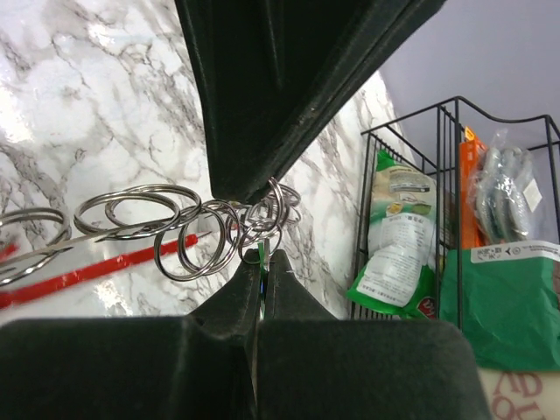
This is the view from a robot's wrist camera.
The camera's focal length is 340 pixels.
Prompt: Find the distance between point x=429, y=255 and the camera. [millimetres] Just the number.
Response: 468

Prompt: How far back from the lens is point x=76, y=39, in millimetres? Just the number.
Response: 342

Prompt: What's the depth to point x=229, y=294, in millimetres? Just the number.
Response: 95

